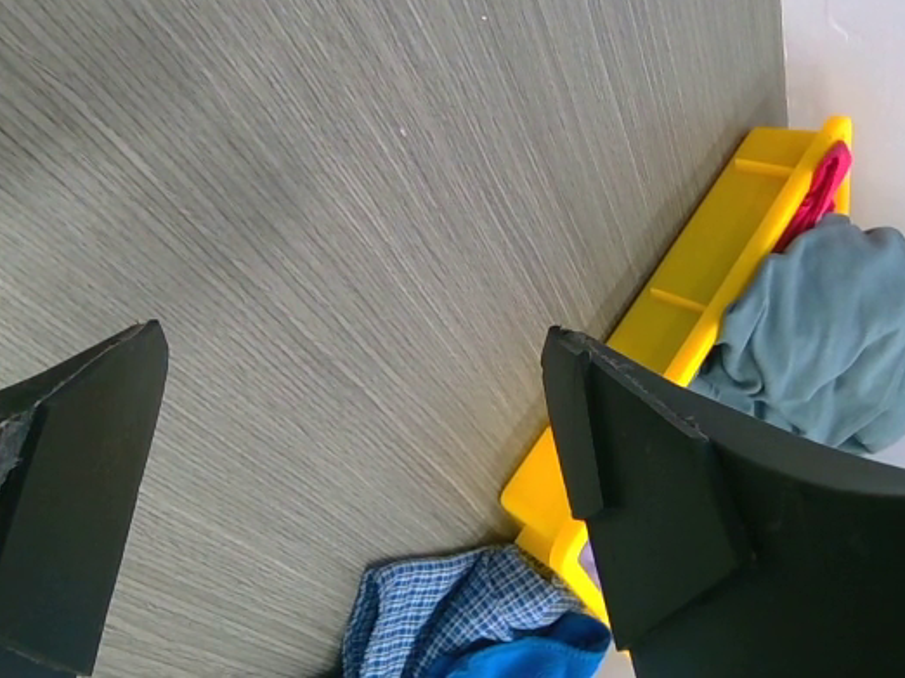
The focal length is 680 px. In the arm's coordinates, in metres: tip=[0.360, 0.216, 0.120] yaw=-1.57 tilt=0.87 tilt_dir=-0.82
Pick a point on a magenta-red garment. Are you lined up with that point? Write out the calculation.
Magenta-red garment: at (834, 167)
Spot straight below the gripper: (155, 239)
Offset right in the picture ≈ 0.434 m
Offset up in the picture ≈ -0.016 m, ignoring height (the point only appears above the landing spot because of the viewpoint)
Picture right, in the arm's axes = (cos(yaw), sin(yaw)) = (cos(-1.57), sin(-1.57)) = (0.001, -1.000)
Picture up, in the arm's axes = (-sin(yaw), cos(yaw)) = (1.000, 0.001)
Move = offset right · picture right + offset up · picture up = 0.434 · (0.001, -1.000) + (-0.016) · (1.000, 0.001) = (-0.016, -0.434) m
New position = tip + move = (0.360, 0.216) + (-0.016, -0.434) = (0.344, -0.218) m
Distance to move = √((-0.016)² + (-0.434)²) = 0.434 m
Lined up (within 0.02 m)? 0.434 ≥ 0.02, so no
